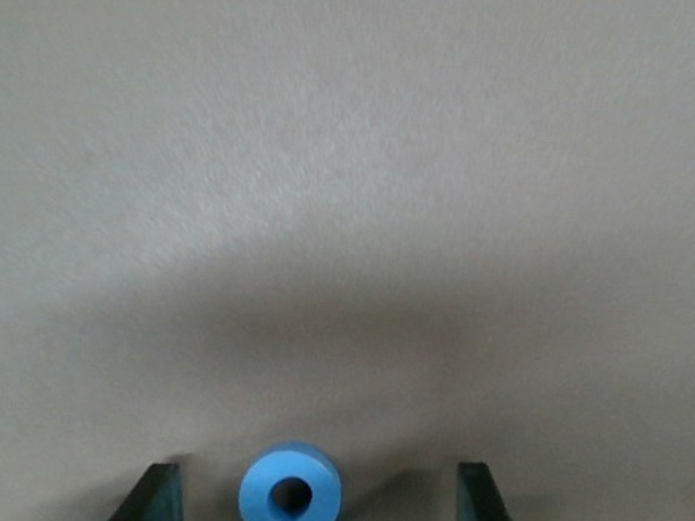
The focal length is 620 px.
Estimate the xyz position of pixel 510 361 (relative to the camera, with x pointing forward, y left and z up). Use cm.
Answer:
(16.0, -4.2, -2.6)

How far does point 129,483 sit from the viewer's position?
0.16 meters

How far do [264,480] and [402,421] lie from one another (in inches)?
1.48

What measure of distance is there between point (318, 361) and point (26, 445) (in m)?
0.08

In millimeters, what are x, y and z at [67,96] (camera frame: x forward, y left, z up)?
(156, 71, 42)

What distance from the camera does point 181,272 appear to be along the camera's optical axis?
15.7 centimetres

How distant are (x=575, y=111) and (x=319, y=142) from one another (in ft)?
0.22

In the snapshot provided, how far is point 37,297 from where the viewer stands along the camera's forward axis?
0.513 ft

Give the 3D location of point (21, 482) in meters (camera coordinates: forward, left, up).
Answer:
(0.157, 0.083, -0.056)

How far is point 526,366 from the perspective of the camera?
0.526 feet

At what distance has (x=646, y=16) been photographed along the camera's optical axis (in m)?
0.16

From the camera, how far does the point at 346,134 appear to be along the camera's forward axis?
158mm

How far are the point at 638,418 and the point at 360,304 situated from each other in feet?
0.26

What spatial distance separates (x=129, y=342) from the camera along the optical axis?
157 mm

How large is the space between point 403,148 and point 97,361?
9.5cm

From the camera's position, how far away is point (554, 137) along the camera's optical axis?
15.9 centimetres

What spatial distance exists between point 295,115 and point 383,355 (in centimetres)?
6.5

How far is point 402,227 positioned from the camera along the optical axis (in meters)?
0.16
